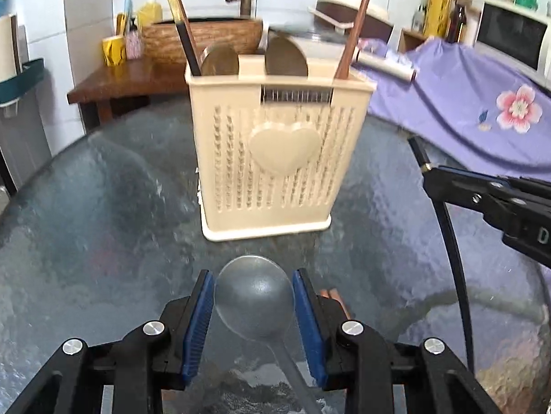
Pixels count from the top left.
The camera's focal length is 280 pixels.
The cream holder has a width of 59 mm.
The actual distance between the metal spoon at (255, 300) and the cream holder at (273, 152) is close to 123 mm.
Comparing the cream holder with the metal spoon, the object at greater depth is the cream holder.
